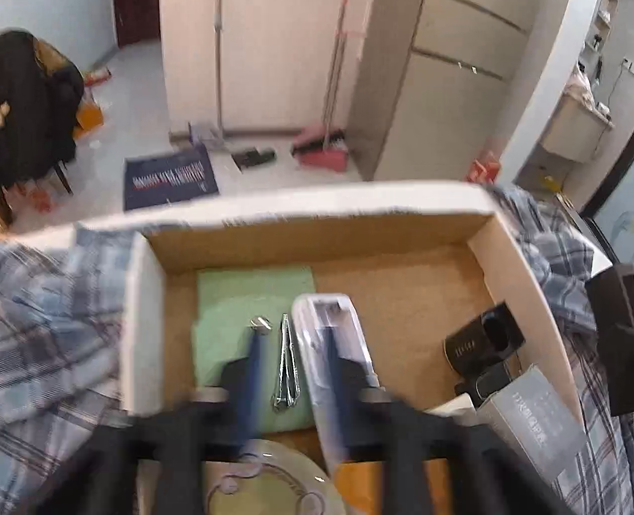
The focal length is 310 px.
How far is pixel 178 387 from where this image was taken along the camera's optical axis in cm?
13.8

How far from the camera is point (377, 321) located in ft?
0.598

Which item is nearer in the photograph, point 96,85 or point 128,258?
point 128,258

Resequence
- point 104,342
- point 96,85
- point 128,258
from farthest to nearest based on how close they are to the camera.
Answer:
1. point 96,85
2. point 128,258
3. point 104,342

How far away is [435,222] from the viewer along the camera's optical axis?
19.8cm

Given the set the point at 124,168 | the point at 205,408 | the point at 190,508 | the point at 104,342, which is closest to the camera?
the point at 190,508

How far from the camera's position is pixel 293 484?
87 mm

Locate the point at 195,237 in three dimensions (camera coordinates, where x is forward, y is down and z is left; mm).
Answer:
(155, -10, 65)

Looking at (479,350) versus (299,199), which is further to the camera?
(299,199)

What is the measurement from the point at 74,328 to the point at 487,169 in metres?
1.660

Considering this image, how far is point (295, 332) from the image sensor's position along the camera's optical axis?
0.513 ft

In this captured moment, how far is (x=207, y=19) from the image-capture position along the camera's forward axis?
963 millimetres

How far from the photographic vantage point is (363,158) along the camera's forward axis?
4.642 ft

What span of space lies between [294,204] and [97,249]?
0.153 m

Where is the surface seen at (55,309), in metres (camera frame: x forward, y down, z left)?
(0.138, 0.033, 0.160)

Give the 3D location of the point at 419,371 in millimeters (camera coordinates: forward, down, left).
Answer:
(168, 67, -62)

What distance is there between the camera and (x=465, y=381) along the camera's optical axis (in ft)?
0.527

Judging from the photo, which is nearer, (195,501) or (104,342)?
(195,501)

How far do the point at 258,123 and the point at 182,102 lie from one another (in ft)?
1.337

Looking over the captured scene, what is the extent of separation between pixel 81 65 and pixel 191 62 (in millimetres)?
2132

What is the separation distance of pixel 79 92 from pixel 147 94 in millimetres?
1240

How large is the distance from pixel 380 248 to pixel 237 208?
0.111 metres

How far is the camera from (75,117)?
862 millimetres
